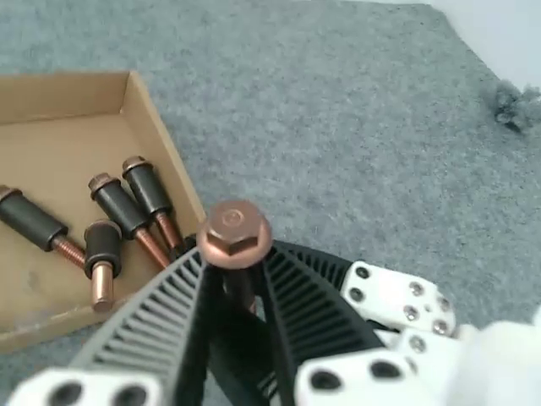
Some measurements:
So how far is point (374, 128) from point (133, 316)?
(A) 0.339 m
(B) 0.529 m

A

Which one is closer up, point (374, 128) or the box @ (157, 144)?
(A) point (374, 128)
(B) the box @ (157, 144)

B

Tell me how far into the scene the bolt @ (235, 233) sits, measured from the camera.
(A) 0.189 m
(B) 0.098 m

B

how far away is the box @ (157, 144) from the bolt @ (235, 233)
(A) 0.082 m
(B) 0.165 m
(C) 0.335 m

B

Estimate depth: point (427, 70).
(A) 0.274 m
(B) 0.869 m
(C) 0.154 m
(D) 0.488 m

D

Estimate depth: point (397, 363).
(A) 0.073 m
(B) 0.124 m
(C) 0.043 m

A

